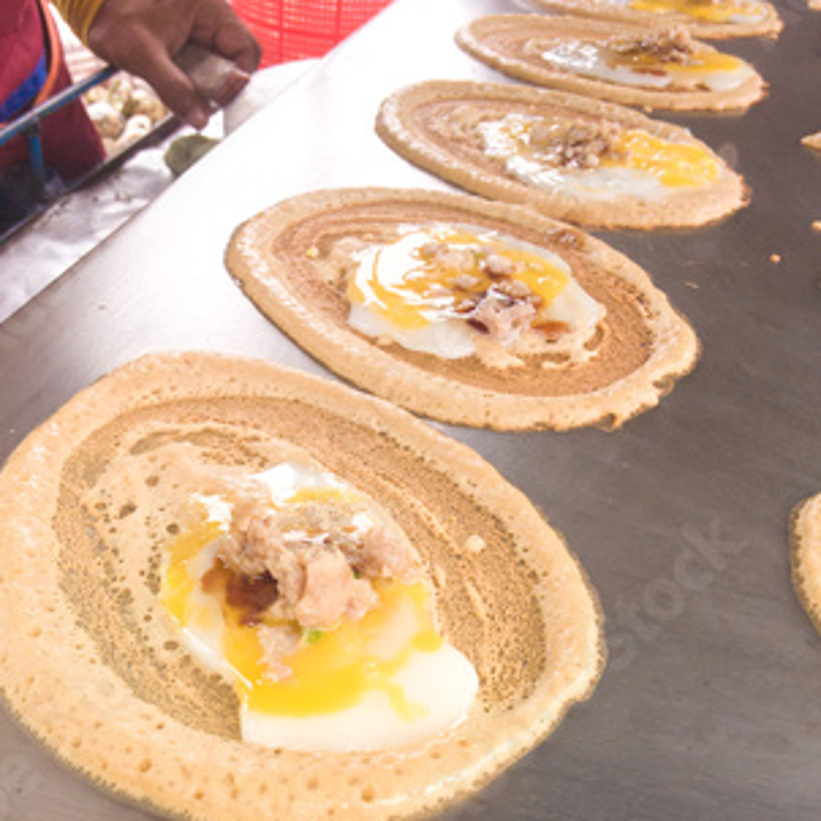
1. How wide is the fried egg seen at (316,664), for grasping purposes? In metres, please. A rough figure will do.
0.07 metres.
2. Q: distance between the egg white seen at (449,324) and the fried egg seen at (316,664)? In metres, please. A rough figure will do.
0.20 metres.
3. Edge to edge, how wide is the shredded meat topping seen at (316,558)? In metres, please. A rough figure will do.
0.06 metres.
4. For the log: distance between the shredded meat topping seen at (316,558) and the golden brown crepe seen at (142,659)? In metres, please. A rough figure will do.
0.06 metres.
5. What would the egg white seen at (449,324) measure tip to tip? In metres, please. A rough figure will do.
0.10 metres.
6. In this picture, how far from the camera is the shredded meat topping seen at (316,558)? In metres, please. A rough figure will do.
0.43 metres.
7. How far is the egg white seen at (449,324) from me, looking through this camera? In metres, please. A rough figure will do.
0.60 metres.
